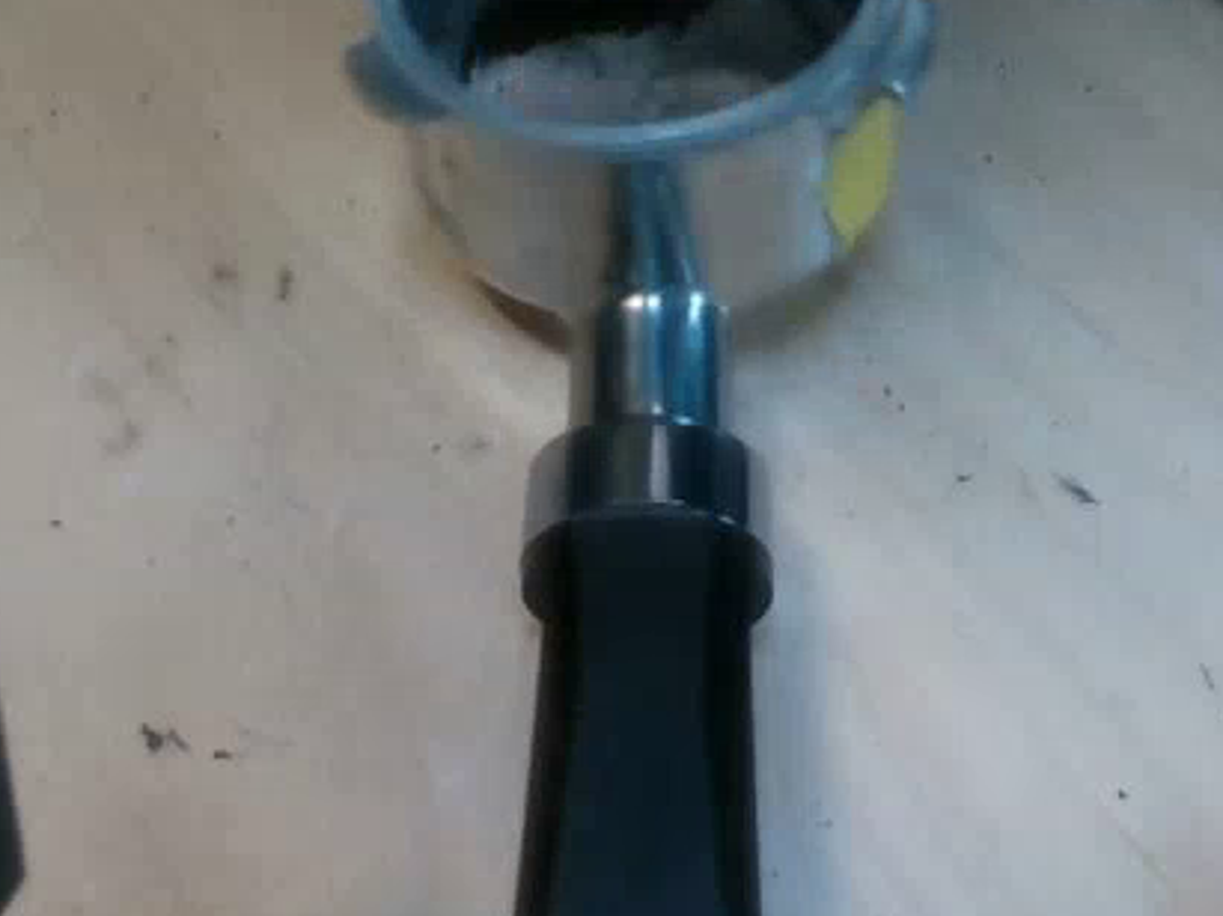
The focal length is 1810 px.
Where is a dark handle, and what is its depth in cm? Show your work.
Location: (638, 905)
Edge pixels: (534, 750), (751, 753)
Apparent span = sqrt((751 - 534)^2 + (753 - 750)^2) = 217 px
Actual span: about 2.0 cm
Depth = focal length * actual span / apparent span = 1810 * 2.0 / 217 = 16.7 cm
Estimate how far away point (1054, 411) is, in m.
0.218
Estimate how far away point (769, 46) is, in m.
0.221
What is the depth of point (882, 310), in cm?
22.4
